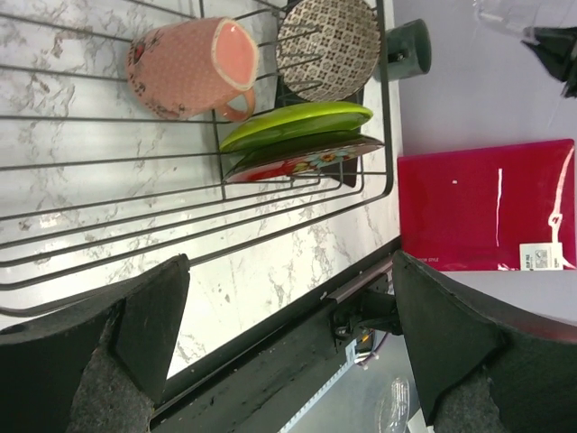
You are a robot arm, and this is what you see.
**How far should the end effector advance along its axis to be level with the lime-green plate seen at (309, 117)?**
15.6 centimeters

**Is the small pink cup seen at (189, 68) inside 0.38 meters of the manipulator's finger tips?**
yes

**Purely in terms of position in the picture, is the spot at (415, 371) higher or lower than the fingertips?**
lower

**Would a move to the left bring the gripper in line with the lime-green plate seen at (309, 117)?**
no

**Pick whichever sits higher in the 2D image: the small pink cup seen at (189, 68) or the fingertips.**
the small pink cup seen at (189, 68)

